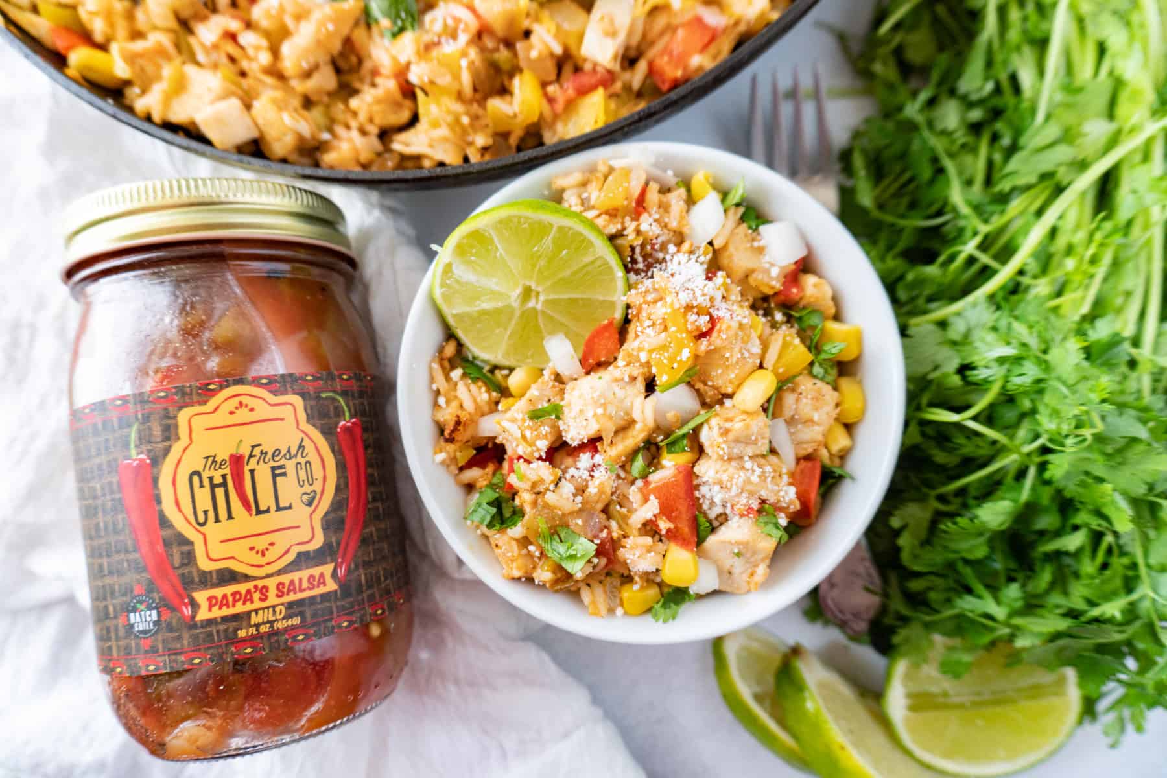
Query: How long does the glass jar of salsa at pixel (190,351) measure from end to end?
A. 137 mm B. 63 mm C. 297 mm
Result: A
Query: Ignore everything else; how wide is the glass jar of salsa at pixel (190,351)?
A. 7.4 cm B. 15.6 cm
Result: A
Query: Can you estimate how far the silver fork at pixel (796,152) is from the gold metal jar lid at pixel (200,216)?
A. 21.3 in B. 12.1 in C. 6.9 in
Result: C
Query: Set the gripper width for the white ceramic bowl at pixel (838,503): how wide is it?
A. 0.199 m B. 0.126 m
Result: B
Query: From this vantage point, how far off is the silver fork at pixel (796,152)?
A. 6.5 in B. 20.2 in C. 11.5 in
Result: C
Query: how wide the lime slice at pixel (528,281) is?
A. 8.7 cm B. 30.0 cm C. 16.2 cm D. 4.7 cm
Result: D
